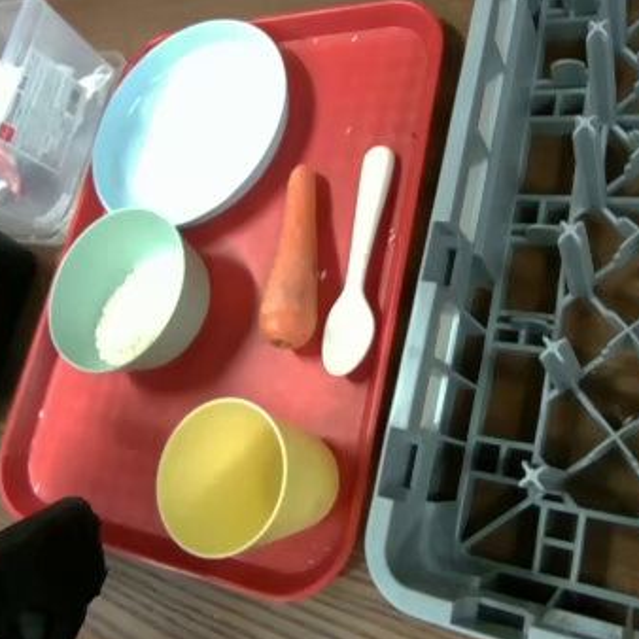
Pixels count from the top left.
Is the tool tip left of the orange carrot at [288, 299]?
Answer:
no
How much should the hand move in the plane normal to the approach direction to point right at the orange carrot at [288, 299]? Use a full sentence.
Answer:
The alignment correction needed for the orange carrot at [288, 299] in the gripper's frame is 63 millimeters to the left and 82 millimeters down.
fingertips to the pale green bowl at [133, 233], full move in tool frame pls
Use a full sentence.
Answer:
The fingertips will meet the pale green bowl at [133, 233] after a gripper-frame move of 188 millimeters to the left, 66 millimeters down and 350 millimeters forward.
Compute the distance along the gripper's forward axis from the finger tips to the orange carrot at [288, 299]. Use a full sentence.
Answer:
In the pointing direction, the distance still to close between the jaws and the orange carrot at [288, 299] is 269 millimeters.
